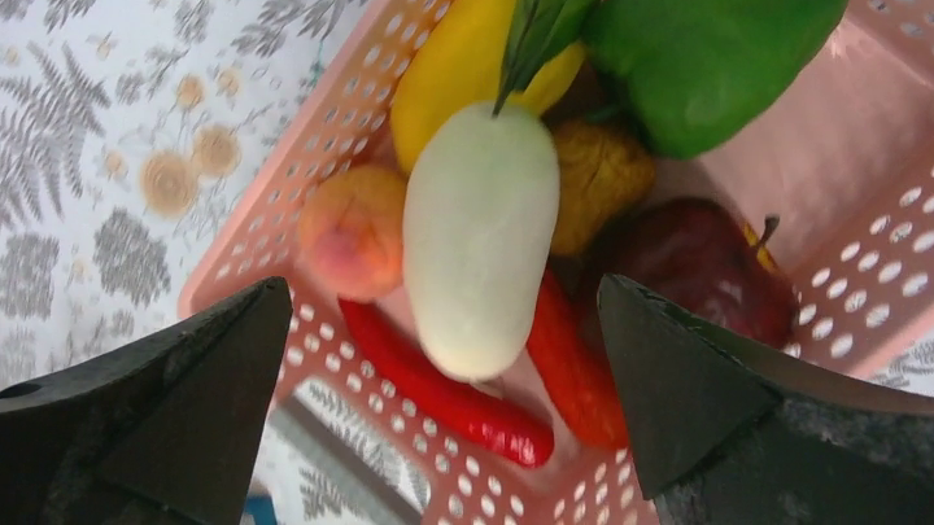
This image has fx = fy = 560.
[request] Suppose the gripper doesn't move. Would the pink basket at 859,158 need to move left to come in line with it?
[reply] Yes
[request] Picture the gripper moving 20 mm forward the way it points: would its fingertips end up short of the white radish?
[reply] Yes
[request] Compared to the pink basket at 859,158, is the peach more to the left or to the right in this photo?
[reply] Left
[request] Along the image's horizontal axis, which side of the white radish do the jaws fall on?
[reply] Left
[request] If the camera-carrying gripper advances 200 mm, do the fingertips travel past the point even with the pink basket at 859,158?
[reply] Yes
